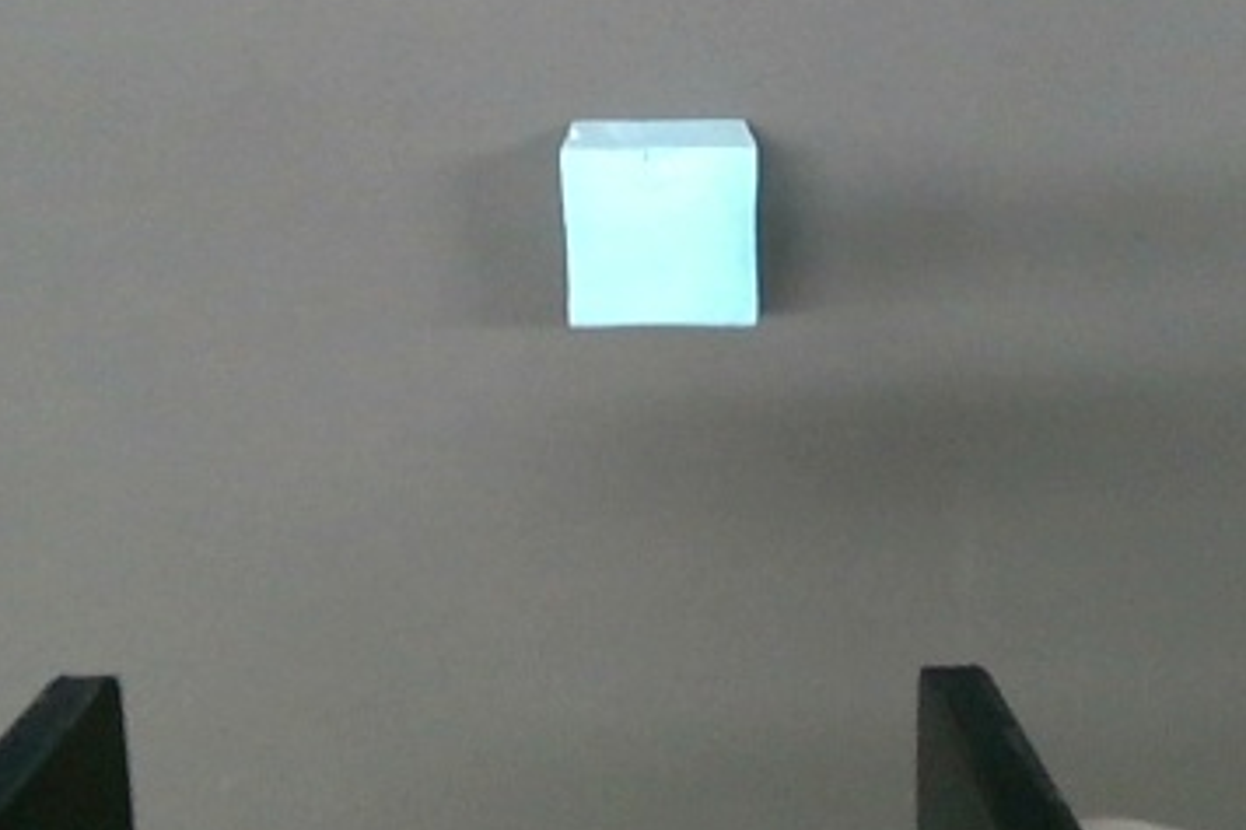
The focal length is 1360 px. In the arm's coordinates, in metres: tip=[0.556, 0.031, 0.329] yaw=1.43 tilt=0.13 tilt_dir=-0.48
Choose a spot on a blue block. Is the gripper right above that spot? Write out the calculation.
Blue block: at (663, 222)
Where the gripper would land: (617, 260)
Offset right in the picture ≈ 0.015 m
Offset up in the picture ≈ 0.011 m
Picture right, in the arm's axes = (cos(yaw), sin(yaw)) = (cos(1.43), sin(1.43)) = (0.140, 0.990)
Picture up, in the arm's axes = (-sin(yaw), cos(yaw)) = (-0.990, 0.140)
Move = offset right * picture right + offset up * picture up = 0.015 * (0.140, 0.990) + 0.011 * (-0.990, 0.140) = (-0.009, 0.016) m
Goal = tip + move = (0.556, 0.031) + (-0.009, 0.016) = (0.547, 0.047) m
Length of the move = sqrt((-0.009)^2 + 0.016^2) = 0.018 m
Lined up (within 0.02 m)? 0.018 < 0.02, so yes
